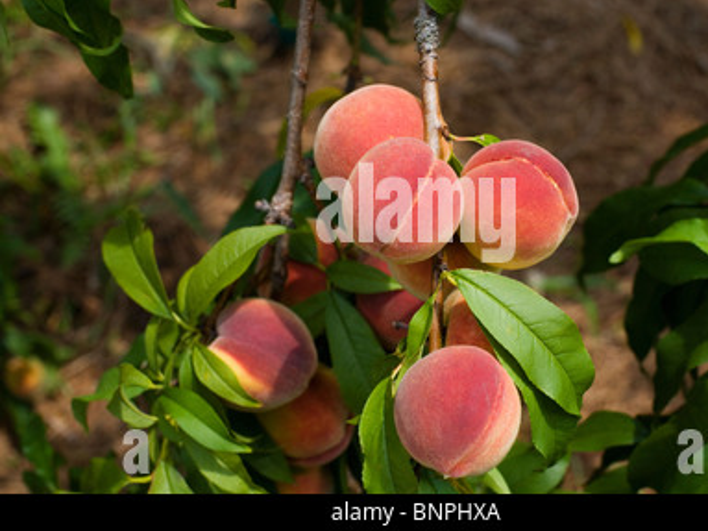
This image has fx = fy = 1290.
Prompt: Does the green leaf at column 531, row 333 fit in 1.8 cm of space side to side? Yes or no?
Response: no

Prompt: For a two-finger grasp, how wide is the ripe peach at column 457, row 411? Give it in cm. Just the number.
Response: 6.7

Prompt: Tell me the distance between the ripe peach at column 457, row 411 and the green leaf at column 531, row 333. Give it in cm. Just the number.
Response: 6.1

